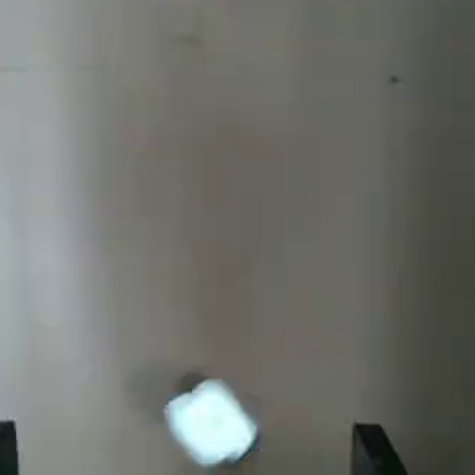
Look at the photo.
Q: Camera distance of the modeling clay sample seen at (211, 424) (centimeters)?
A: 29.6 centimeters
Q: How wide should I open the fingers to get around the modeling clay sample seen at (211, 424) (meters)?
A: 0.037 meters
